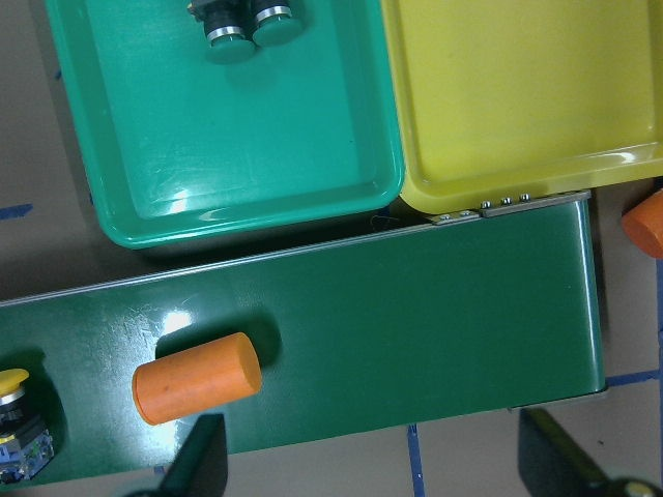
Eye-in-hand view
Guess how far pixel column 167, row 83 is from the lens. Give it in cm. 39.2 centimeters
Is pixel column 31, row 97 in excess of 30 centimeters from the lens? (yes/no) Yes
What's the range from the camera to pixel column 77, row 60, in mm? 374 millimeters
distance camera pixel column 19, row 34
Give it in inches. 15.2 inches
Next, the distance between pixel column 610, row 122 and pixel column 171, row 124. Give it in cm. 36.4 centimeters
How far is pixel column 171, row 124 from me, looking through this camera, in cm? 39.8 centimeters
